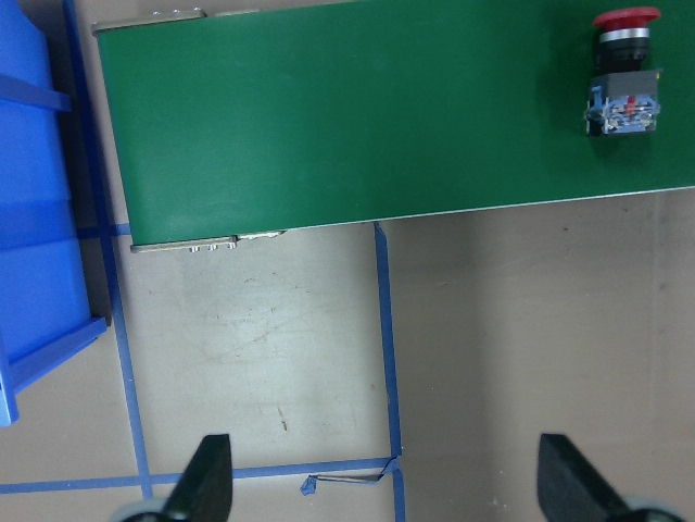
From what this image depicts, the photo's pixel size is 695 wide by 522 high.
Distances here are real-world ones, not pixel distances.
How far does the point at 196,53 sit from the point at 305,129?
0.092 meters

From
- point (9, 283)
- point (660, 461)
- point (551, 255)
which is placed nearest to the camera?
point (9, 283)

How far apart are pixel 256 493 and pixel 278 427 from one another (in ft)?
0.231

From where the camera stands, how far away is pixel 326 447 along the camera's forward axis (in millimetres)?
473

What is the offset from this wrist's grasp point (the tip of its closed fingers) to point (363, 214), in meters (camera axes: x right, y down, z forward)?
(-0.003, -0.093, 0.206)

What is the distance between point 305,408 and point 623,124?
34.5 cm

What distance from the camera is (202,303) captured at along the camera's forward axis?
17.73 inches

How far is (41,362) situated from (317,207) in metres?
0.226

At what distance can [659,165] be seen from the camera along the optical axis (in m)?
0.358

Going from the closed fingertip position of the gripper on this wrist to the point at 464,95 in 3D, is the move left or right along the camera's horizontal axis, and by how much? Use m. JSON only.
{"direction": "right", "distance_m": 0.068}

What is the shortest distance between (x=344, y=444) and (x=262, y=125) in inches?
11.65

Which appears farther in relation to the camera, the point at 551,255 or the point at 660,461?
the point at 660,461

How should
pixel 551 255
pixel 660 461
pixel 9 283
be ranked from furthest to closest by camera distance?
pixel 660 461 > pixel 551 255 > pixel 9 283

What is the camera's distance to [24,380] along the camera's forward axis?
1.112 feet

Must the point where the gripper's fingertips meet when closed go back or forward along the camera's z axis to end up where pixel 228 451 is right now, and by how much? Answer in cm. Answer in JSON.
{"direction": "back", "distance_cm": 1.9}

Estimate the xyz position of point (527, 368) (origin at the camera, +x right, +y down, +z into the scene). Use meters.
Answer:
(0.161, 0.096, 0.459)

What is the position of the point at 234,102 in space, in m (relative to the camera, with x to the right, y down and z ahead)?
(-0.082, -0.114, 0.357)

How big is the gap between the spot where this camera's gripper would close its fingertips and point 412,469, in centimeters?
34.7

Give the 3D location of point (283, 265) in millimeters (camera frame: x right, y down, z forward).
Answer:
(-59, 2, 444)

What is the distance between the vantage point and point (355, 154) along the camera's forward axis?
361mm

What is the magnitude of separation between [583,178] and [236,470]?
394 mm

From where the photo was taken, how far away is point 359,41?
1.147 ft

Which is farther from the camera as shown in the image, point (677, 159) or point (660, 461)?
point (660, 461)

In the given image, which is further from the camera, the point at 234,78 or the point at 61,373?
the point at 61,373

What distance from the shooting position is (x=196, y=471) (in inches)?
4.81

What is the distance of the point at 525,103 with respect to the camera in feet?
1.166

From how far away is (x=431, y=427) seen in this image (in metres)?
0.469
